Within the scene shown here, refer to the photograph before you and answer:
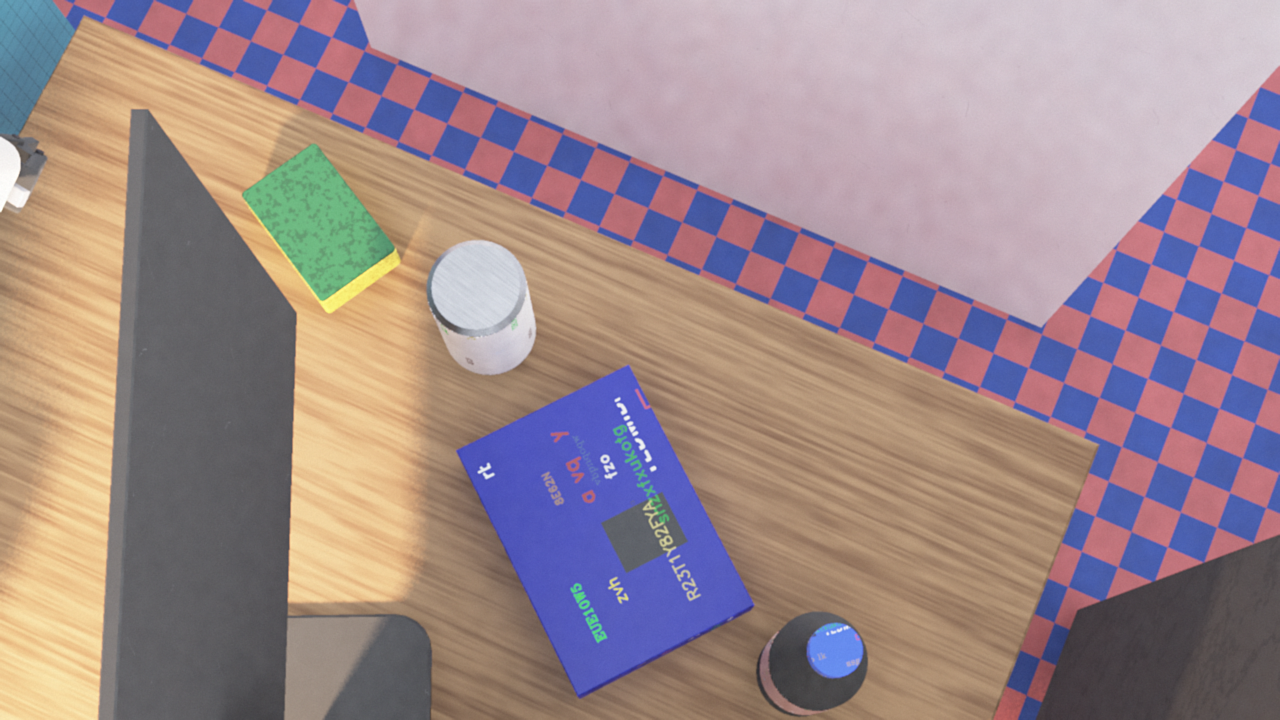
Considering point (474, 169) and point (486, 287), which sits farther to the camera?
point (474, 169)

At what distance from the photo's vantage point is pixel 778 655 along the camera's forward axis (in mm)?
1087

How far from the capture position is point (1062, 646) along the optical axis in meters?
1.924

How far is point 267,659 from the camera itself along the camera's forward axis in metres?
1.071

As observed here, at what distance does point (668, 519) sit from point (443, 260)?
0.234 m

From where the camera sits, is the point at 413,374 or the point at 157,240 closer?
the point at 157,240

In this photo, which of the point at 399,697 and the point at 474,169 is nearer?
the point at 399,697

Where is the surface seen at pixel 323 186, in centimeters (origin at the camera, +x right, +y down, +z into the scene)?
(-22.6, -12.4, 127.1)

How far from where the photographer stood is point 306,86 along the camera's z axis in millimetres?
2068

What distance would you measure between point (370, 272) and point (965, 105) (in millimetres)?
572

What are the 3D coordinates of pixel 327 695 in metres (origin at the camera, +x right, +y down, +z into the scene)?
(-0.214, 0.230, 1.217)

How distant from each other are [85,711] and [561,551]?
0.347 m

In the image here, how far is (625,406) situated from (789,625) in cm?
21.6

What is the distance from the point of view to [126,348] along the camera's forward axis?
79.2cm

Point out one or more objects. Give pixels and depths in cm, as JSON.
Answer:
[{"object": "can", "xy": [482, 306], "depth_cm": 116.4}, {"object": "bottle", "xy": [812, 664], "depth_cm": 101.2}]

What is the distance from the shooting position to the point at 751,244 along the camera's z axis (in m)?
2.026

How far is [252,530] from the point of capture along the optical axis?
1.033 metres

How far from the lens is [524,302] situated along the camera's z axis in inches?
46.09
